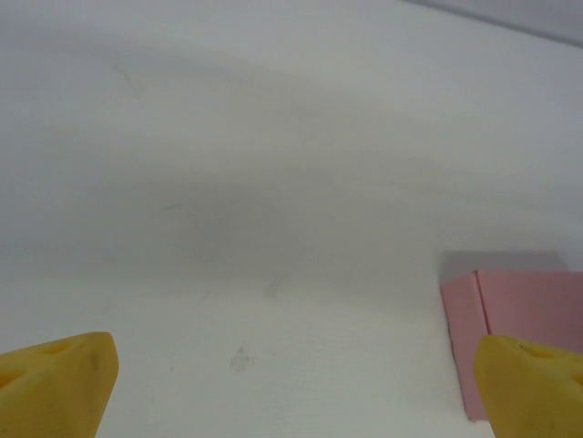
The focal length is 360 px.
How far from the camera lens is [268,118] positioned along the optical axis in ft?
1.08

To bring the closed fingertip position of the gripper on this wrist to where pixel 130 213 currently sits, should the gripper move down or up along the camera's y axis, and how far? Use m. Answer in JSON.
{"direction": "up", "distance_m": 0.039}

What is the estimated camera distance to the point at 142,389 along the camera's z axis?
0.22m

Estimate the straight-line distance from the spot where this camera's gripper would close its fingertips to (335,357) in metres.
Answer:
0.18

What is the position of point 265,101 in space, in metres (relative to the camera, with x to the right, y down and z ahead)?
(-0.022, -0.110, 0.337)

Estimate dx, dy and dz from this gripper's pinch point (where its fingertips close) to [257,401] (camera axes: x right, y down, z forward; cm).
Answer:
(-2.3, 8.6, 14.3)

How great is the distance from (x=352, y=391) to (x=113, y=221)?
8.34 inches

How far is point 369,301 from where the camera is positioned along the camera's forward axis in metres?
0.28

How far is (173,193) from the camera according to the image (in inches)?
11.03

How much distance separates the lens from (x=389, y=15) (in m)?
0.43

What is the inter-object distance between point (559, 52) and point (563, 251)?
12.00 inches

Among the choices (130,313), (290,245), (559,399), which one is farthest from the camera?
(290,245)

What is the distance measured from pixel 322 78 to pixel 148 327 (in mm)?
281

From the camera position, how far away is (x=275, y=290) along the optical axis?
10.55 inches

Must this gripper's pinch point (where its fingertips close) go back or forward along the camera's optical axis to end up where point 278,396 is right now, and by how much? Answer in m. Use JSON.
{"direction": "forward", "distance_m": 0.147}

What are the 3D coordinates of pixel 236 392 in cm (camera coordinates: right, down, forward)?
(-3.5, 11.5, 23.5)

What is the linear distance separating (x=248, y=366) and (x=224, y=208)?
0.12 m

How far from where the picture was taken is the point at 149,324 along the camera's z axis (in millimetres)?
240

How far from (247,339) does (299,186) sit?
132mm

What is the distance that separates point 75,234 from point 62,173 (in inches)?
2.03

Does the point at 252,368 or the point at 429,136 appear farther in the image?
the point at 429,136

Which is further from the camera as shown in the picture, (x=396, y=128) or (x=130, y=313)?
(x=396, y=128)

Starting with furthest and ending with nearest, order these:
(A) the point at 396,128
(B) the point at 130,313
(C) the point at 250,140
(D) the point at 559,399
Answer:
(A) the point at 396,128
(C) the point at 250,140
(B) the point at 130,313
(D) the point at 559,399

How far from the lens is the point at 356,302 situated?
27.9 centimetres

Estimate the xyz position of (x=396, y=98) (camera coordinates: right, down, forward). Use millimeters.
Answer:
(115, -128, 378)

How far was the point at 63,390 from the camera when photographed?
2.95 inches

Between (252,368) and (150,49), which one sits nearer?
(252,368)
